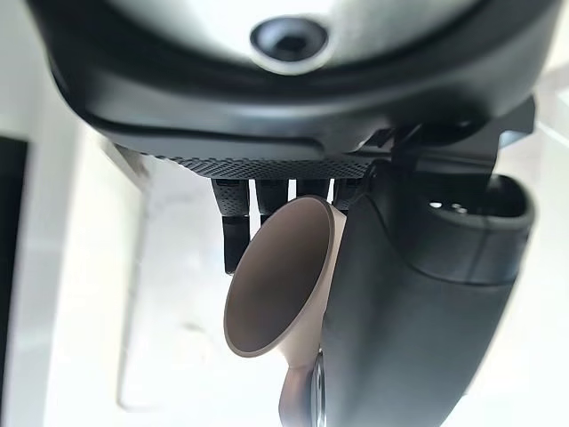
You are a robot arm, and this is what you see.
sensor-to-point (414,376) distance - 6 centimetres
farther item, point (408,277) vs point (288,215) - point (288,215)
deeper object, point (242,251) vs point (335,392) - point (242,251)
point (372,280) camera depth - 6 centimetres
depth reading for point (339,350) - 7 centimetres
